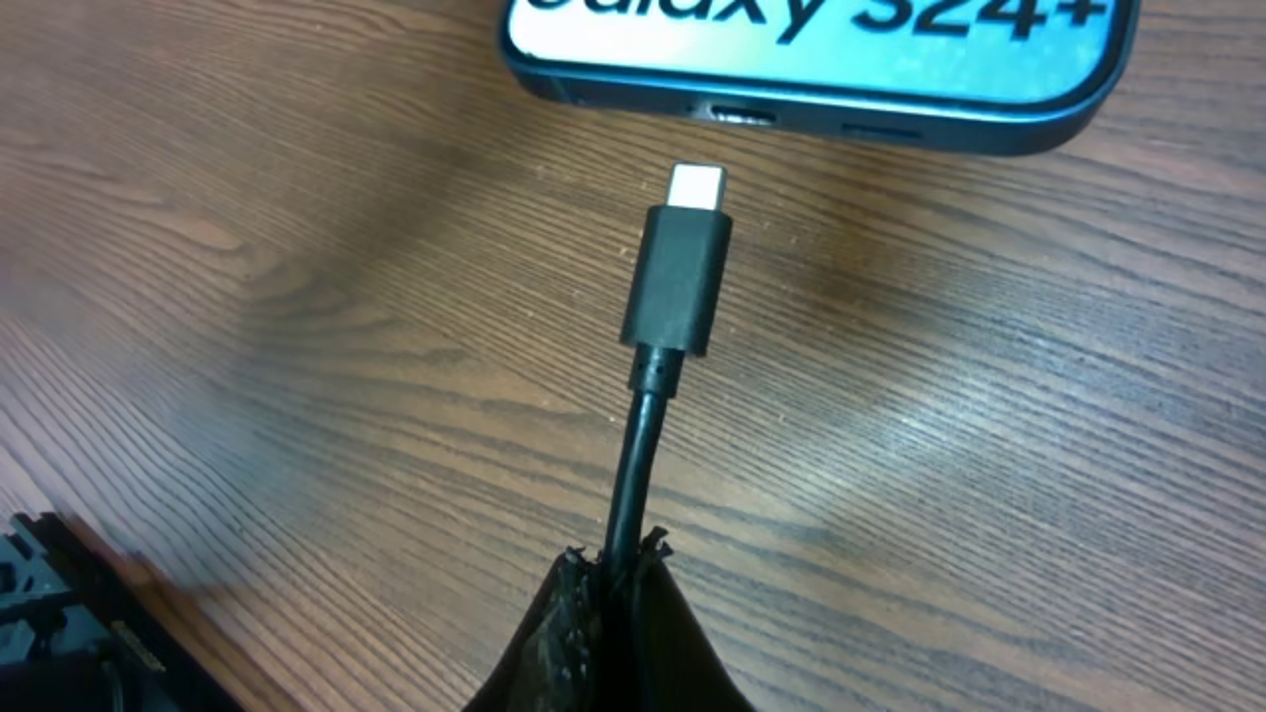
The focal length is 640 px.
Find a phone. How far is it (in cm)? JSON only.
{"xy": [952, 76], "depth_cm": 6.9}
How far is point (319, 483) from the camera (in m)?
0.321
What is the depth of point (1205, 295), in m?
0.200
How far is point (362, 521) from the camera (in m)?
0.306
